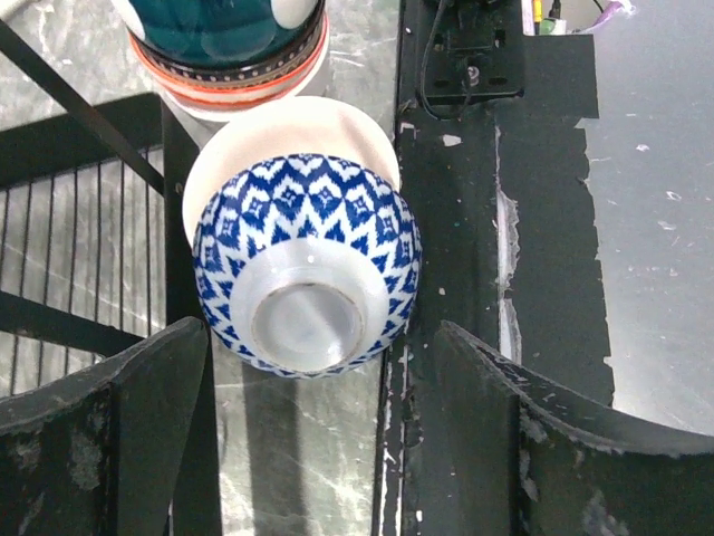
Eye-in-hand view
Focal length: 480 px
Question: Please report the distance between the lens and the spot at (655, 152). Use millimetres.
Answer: 286 millimetres

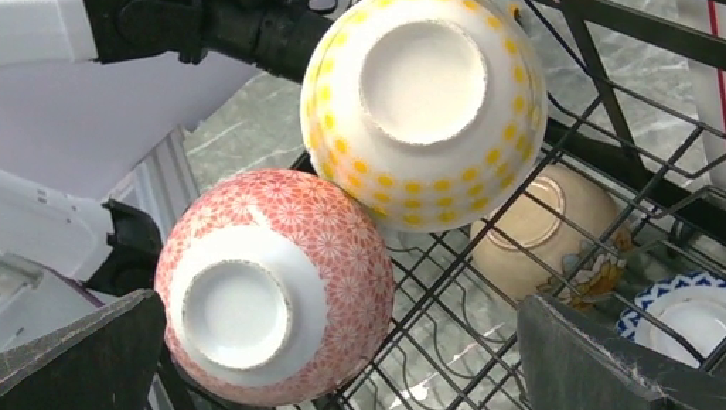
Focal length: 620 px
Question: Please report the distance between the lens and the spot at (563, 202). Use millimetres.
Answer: 406 millimetres

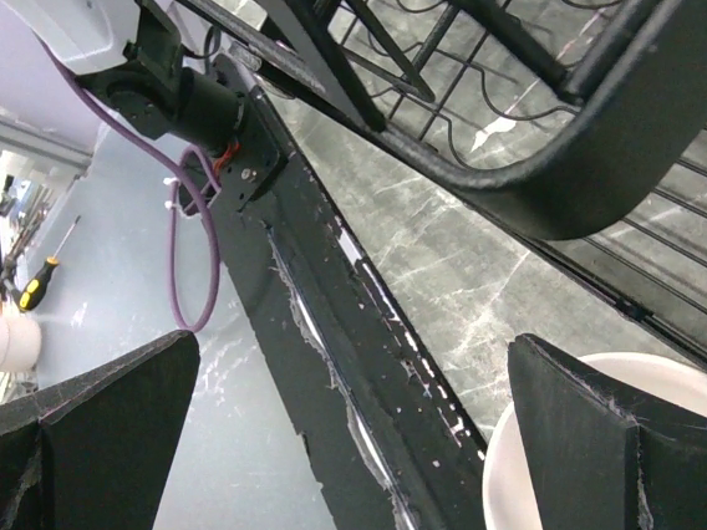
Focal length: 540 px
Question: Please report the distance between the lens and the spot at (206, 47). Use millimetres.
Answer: 604 millimetres

